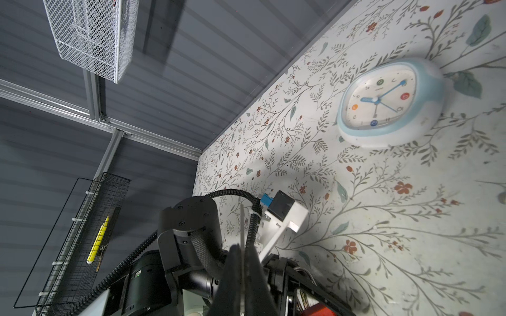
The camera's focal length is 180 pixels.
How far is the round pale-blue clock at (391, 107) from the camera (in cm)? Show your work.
Real span: about 9.5 cm
Edge pixels: (378, 67), (404, 143)
Span in the image = sqrt((404 - 378)^2 + (143 - 67)^2) = 80 px
Distance from the camera = focal length * real span / span in the image = 180 * 9.5 / 80 = 21.4 cm
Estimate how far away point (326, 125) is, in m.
0.309
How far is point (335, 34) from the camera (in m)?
0.353
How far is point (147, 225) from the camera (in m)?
0.748
